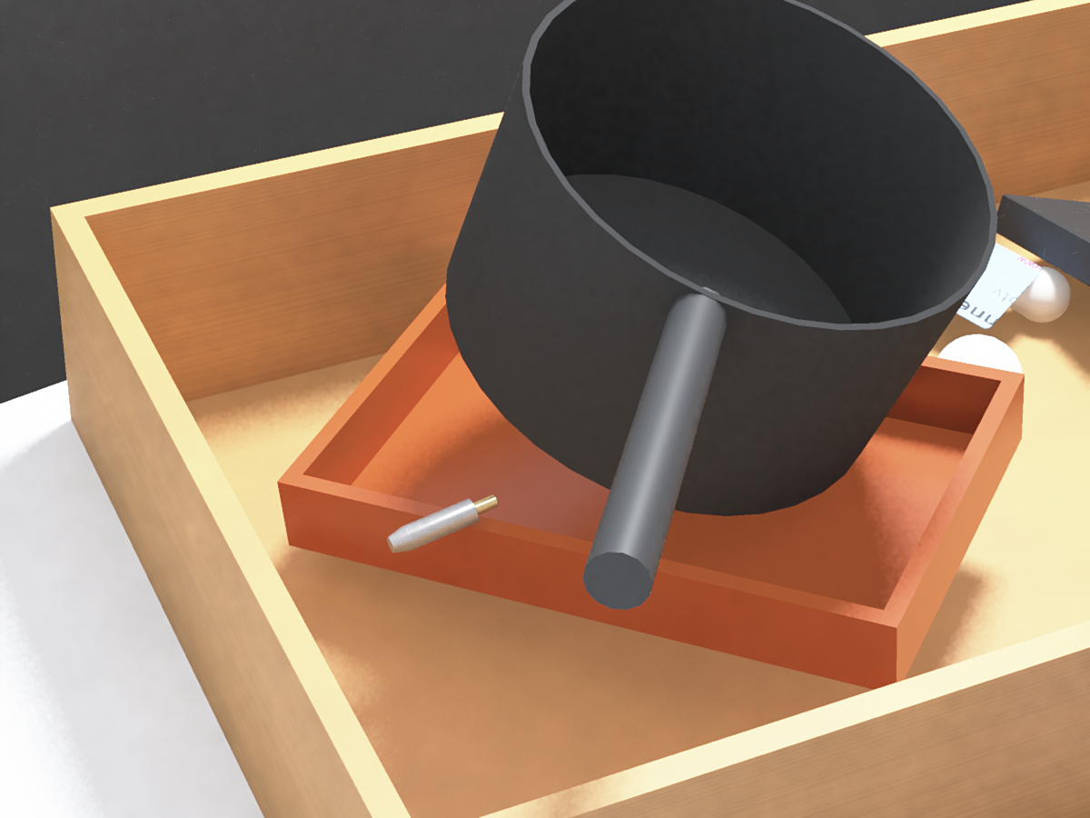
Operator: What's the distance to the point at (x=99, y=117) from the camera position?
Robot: approx. 53.8 inches
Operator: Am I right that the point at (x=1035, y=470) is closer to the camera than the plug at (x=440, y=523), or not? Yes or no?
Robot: no
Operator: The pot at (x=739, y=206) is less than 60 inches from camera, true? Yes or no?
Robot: yes
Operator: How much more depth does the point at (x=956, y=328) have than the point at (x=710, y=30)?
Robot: approx. 7.3 inches
